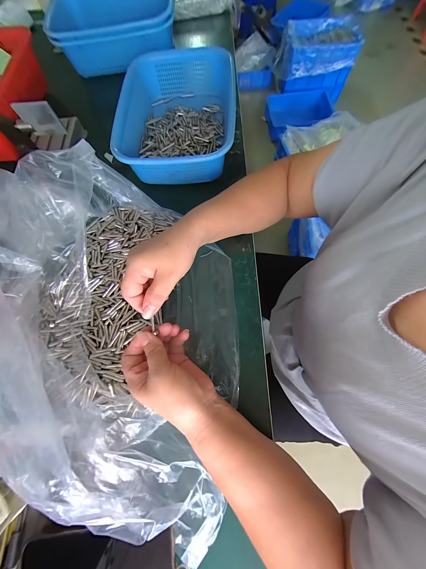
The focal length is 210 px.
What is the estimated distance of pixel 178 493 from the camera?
0.248 meters

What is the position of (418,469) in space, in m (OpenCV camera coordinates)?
(0.153, 0.138, 0.157)

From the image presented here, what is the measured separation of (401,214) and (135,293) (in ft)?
0.894

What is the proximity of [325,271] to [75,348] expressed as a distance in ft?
1.193

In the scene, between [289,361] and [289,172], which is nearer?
[289,172]

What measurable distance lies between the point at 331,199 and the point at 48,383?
45.5 cm

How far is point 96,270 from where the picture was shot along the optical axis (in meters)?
0.342

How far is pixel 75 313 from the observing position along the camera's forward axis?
1.077ft

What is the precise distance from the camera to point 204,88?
0.462 m

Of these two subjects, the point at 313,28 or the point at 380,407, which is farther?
the point at 313,28

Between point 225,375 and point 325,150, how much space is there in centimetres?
32.3

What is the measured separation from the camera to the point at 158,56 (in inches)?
17.23

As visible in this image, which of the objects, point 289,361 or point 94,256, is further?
point 289,361

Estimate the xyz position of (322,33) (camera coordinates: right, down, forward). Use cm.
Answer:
(66.2, -151.1, 126.1)

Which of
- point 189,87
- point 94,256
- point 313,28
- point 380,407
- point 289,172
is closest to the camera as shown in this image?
point 380,407

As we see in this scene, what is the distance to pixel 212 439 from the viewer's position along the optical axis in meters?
0.209

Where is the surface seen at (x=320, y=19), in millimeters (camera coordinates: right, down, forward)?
(682, -1674, 1325)

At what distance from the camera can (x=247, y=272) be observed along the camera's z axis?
0.340 meters

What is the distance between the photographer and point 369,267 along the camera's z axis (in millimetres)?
201

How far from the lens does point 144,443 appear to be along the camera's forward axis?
0.269 meters

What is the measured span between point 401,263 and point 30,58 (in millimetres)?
818

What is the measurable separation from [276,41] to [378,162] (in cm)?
222.6

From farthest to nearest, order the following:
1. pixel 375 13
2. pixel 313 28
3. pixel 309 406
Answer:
1. pixel 375 13
2. pixel 313 28
3. pixel 309 406
